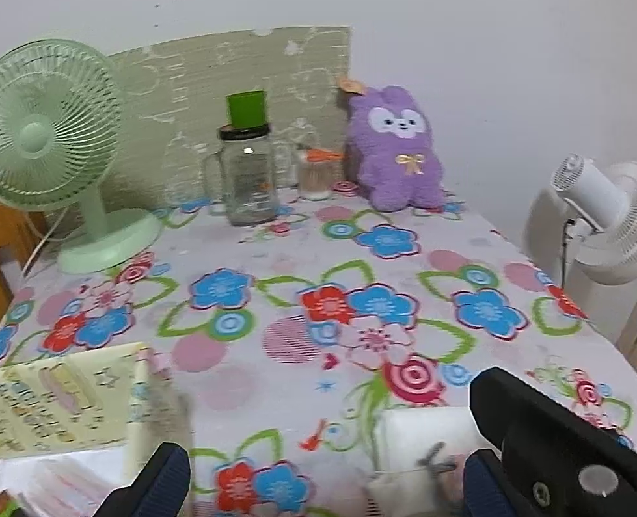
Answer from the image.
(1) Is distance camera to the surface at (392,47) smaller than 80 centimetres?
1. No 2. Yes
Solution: 2.
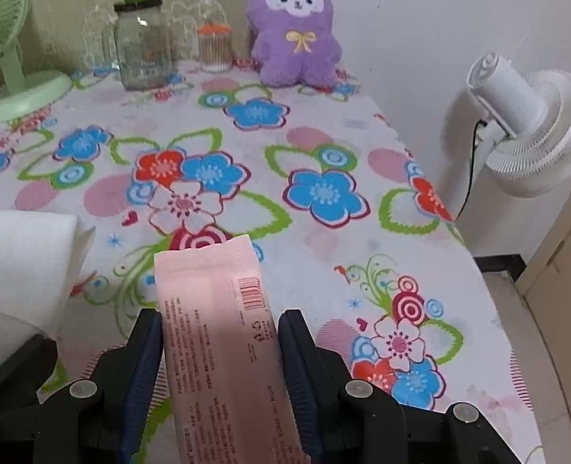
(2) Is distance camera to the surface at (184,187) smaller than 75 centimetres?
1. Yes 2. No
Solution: 1.
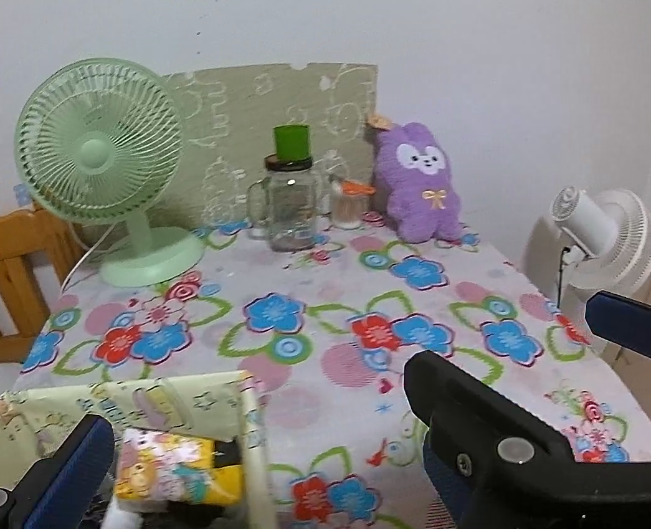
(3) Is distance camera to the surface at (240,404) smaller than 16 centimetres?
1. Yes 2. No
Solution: 2.
